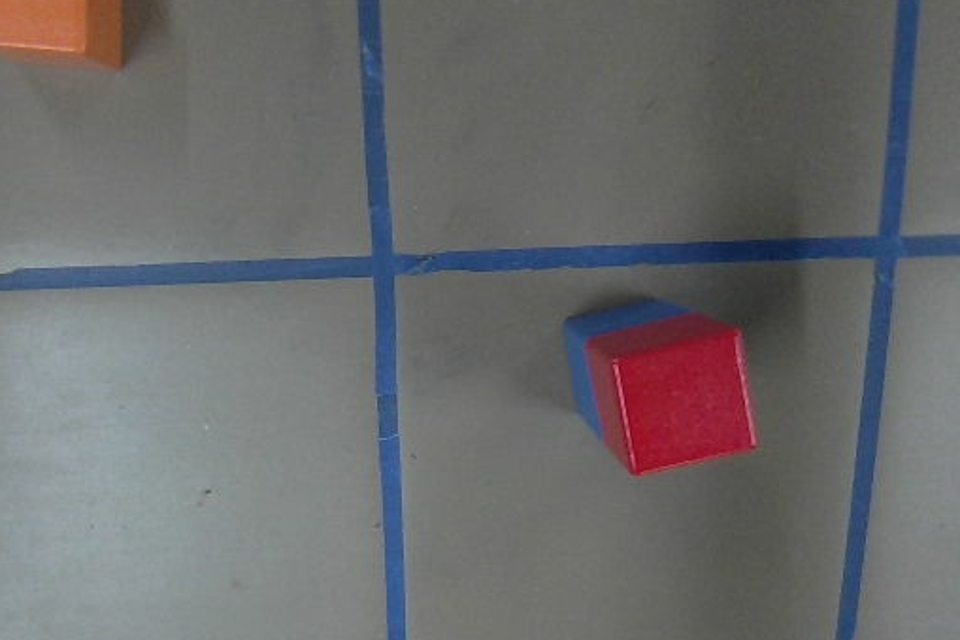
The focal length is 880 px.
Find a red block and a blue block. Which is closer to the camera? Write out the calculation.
Red block: at (670, 376), depth ≈ 33.0 cm
Blue block: at (585, 327), depth ≈ 39.3 cm
Compare the depths: 33.0 < 39.3
Answer: red block
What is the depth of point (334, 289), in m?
0.418
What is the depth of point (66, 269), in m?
0.416
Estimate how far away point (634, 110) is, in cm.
39.6
